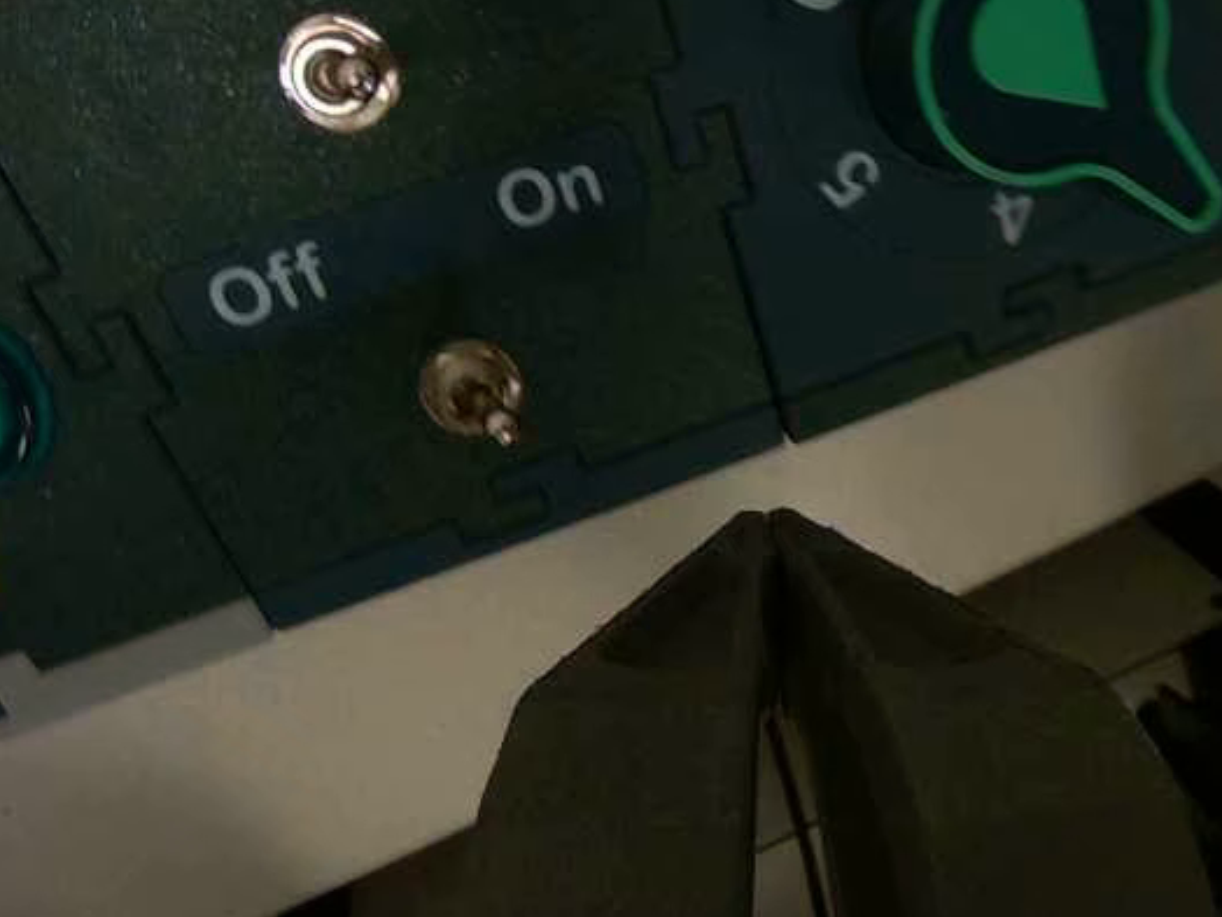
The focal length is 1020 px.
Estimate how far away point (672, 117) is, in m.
0.163
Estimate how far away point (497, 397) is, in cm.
17.2
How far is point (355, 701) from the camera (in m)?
0.284
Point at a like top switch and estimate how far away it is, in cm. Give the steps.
Pixel: (336, 71)
Endpoints: (300, 111), (377, 33)
Size in pixels = √((377 - 300)² + (111 - 33)²) = 110 px
Physical size ≈ 1.6 cm
Depth = focal length · physical size / size in pixels = 1020 · 1.6 / 110 = 14.8 cm
